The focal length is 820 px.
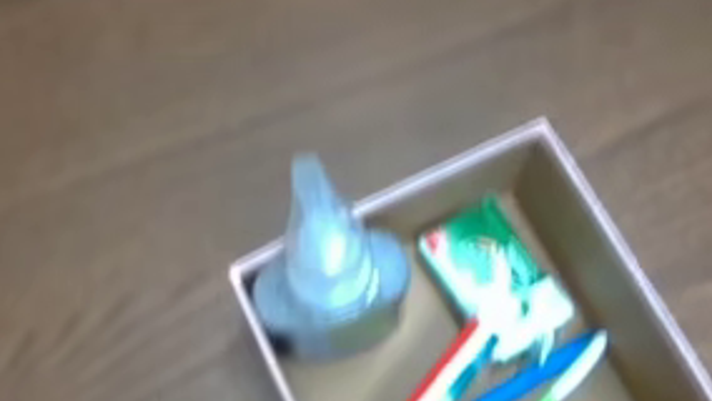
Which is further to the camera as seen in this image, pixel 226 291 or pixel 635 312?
pixel 226 291

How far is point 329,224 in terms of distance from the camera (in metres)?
0.35

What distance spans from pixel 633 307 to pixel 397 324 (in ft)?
0.45

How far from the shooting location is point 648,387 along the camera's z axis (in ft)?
1.50

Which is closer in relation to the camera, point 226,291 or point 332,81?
point 226,291

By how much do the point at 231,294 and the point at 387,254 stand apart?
14.2 centimetres

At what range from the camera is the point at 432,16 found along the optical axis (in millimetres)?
590

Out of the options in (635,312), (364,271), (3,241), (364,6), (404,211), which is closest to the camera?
(364,271)

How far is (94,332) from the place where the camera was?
50.9 cm

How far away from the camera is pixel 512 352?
48.1 cm

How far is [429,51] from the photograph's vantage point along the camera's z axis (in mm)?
580

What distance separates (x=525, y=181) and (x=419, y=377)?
134 millimetres

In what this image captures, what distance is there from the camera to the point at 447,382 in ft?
1.54

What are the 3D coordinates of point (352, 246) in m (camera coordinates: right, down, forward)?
(-0.002, 0.021, 0.366)

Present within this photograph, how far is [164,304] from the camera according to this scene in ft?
1.69

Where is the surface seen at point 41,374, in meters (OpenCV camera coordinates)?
(-0.199, 0.110, 0.500)

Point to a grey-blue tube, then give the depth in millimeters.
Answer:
(324, 269), 360 millimeters
